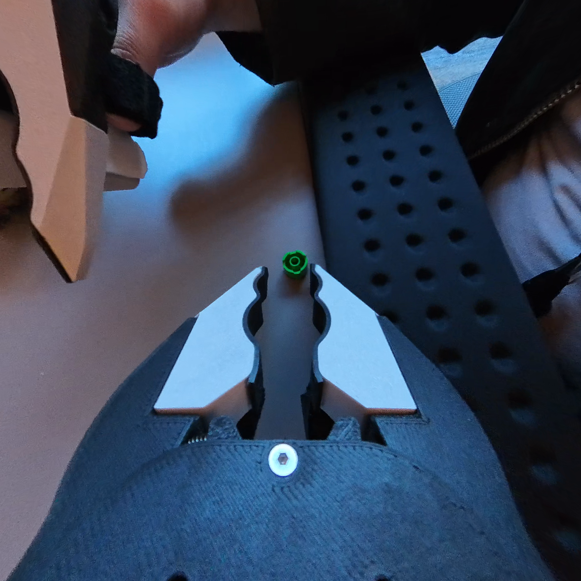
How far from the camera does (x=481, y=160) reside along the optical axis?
0.741 ft

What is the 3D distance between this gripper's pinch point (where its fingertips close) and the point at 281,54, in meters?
0.14

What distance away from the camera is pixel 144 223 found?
190 mm

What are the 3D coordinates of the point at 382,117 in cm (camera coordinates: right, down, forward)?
(6.4, -12.2, 17.1)

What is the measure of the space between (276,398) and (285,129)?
0.684 ft

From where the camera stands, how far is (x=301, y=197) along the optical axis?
7.19 inches

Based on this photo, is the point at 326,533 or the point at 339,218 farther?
the point at 339,218

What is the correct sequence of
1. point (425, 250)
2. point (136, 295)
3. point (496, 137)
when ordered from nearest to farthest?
point (425, 250), point (136, 295), point (496, 137)

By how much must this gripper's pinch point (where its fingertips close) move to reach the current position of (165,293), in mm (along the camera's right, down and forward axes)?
(-86, 17, 16)

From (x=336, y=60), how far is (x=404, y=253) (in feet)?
0.52

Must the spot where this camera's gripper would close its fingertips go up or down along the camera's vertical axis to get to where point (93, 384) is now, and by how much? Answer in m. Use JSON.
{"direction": "down", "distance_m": 0.073}

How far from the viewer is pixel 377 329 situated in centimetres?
8.8

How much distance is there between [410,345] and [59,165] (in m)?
0.14

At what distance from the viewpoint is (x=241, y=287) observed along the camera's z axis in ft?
0.37

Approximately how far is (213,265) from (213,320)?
8.7cm

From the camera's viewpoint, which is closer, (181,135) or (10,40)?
(10,40)

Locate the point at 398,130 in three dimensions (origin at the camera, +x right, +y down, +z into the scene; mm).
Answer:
(74, -109, 166)

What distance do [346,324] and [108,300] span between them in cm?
16.9

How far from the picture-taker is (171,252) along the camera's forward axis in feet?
0.59

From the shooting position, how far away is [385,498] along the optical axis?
0.04 m

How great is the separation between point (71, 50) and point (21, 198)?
0.16 metres

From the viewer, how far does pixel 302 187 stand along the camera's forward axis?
0.19m

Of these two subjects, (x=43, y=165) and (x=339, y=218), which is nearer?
(x=43, y=165)

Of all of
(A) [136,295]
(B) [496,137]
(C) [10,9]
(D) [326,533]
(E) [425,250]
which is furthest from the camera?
(B) [496,137]

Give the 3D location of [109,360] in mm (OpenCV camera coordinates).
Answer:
(-116, 45, 157)

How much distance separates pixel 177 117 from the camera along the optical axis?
8.84 inches

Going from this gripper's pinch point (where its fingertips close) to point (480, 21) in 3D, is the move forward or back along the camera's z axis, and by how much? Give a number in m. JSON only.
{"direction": "forward", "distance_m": 0.045}
